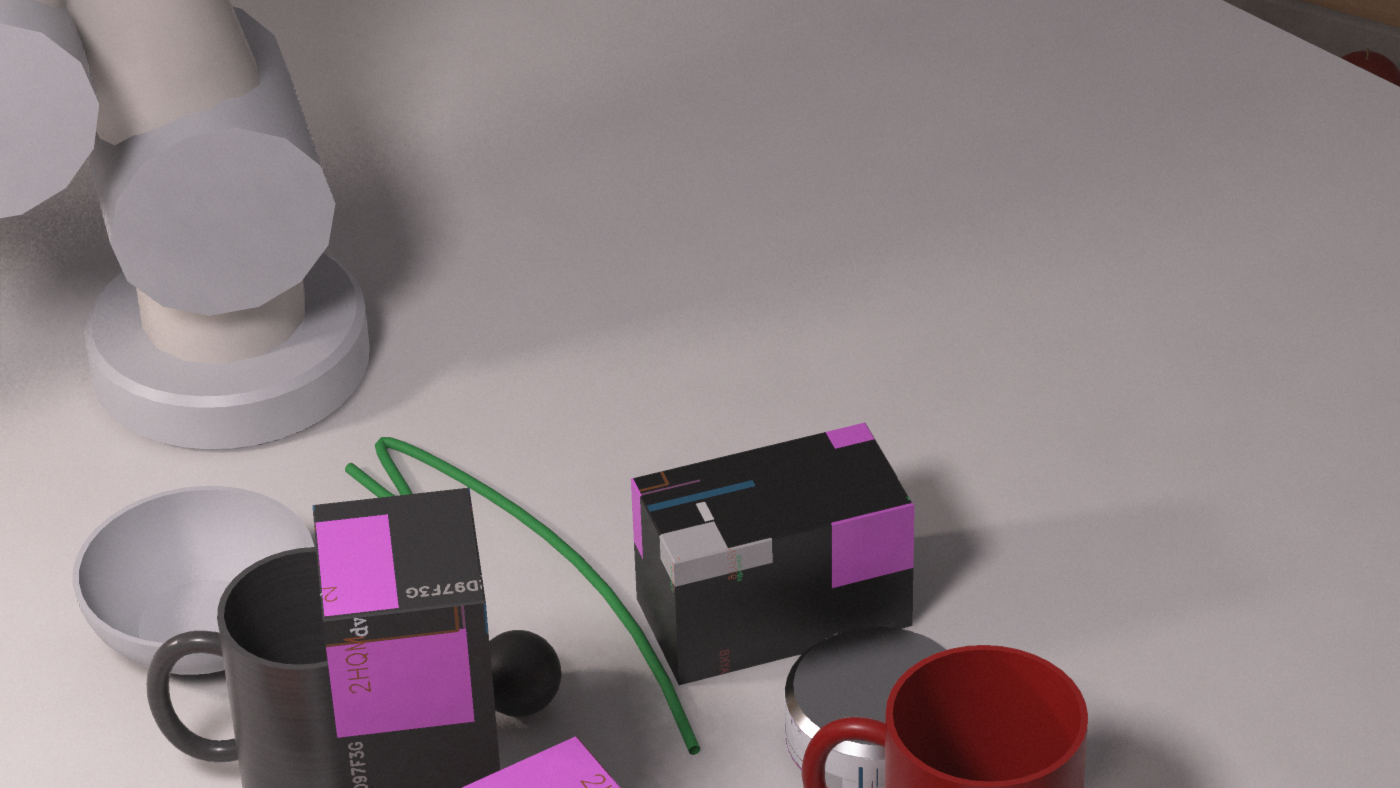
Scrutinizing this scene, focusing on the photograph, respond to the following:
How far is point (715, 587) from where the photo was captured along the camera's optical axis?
1648mm

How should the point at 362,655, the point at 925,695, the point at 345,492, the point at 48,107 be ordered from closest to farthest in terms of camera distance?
the point at 362,655 → the point at 925,695 → the point at 48,107 → the point at 345,492

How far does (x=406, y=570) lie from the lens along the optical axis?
4.692 ft

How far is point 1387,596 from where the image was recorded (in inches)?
67.50

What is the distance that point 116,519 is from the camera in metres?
1.719

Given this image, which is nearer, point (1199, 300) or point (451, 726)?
point (451, 726)

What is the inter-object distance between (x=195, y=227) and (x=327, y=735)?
11.95 inches

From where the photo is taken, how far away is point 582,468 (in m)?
1.802

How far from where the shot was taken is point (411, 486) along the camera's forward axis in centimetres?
179.5

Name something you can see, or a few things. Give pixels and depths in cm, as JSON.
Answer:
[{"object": "box", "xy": [772, 551], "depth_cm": 164.6}, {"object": "ball", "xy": [523, 672], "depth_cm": 164.0}]

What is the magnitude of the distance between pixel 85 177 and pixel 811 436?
1.704 feet

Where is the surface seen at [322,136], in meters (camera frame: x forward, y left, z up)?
(2.030, 0.212, 0.145)

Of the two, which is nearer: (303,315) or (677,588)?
(677,588)

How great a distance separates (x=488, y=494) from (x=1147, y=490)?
1.064ft

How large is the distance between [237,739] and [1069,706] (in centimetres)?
36.5

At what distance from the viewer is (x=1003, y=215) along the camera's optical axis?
195.6 centimetres

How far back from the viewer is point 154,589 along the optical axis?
5.677 feet

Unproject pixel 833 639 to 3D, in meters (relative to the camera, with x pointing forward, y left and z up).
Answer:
(1.650, -0.061, -0.112)
